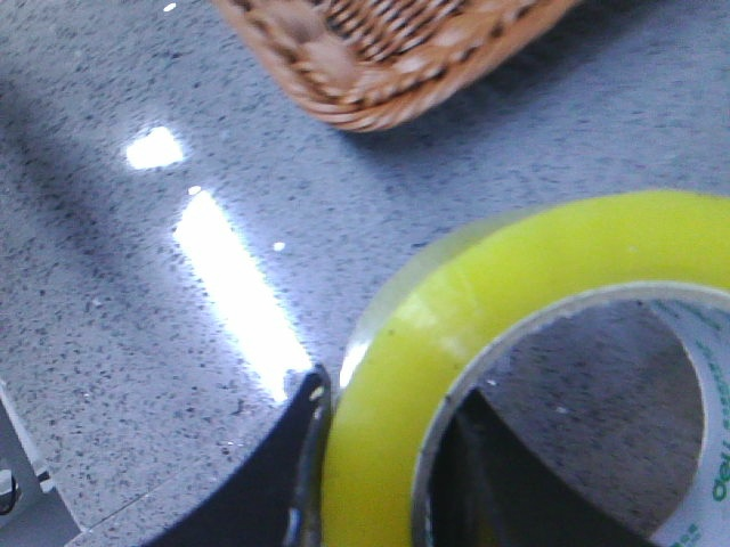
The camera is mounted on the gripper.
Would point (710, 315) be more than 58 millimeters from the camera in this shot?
yes
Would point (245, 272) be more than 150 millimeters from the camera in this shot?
yes
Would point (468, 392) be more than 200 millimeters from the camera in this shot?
no
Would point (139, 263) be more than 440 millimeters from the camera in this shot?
no
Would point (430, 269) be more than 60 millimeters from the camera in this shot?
yes
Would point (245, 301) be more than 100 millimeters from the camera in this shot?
yes
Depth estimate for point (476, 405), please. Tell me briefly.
Estimated at 96 millimeters.
